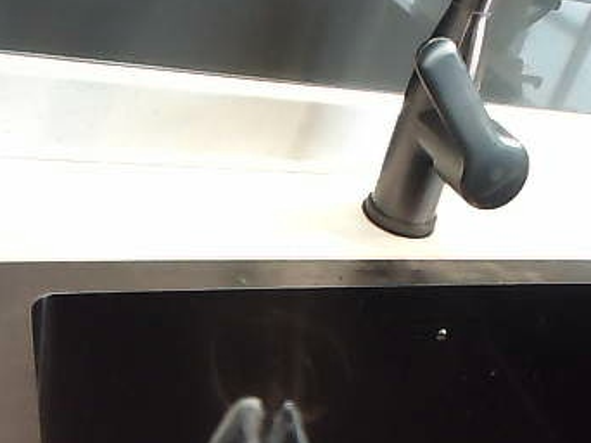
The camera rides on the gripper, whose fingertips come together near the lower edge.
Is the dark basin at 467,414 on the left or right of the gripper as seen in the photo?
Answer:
Confirmed: right.
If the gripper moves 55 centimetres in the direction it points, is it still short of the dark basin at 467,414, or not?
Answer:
No.
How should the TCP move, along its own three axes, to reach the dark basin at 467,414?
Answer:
You'd move 8.3 centimetres to the right, 31.5 centimetres down and 27.4 centimetres forward.
